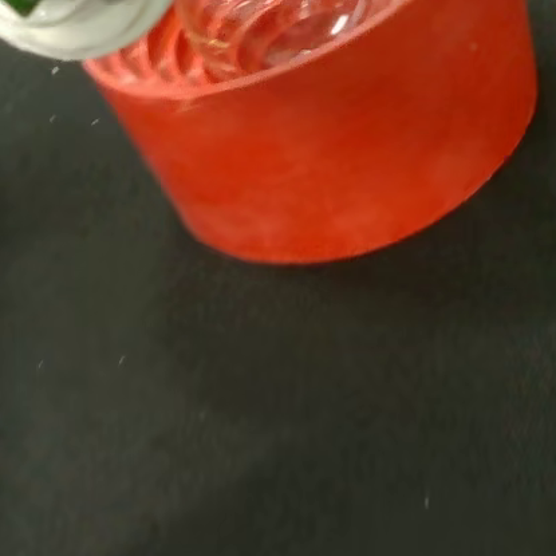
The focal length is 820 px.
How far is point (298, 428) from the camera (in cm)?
16.0
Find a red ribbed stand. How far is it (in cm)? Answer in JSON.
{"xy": [324, 157], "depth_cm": 15.9}
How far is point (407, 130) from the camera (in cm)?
15.8
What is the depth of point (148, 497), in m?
0.164
